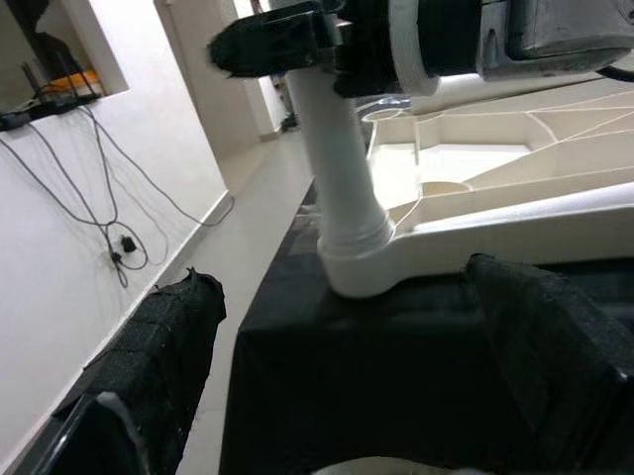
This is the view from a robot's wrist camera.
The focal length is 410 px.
farther object (the point at (525, 16) | the point at (462, 113))	point at (462, 113)
farther object (the point at (433, 50) | the point at (142, 417))	point at (433, 50)
farther object (the point at (275, 404) | the point at (69, 172))	point at (69, 172)
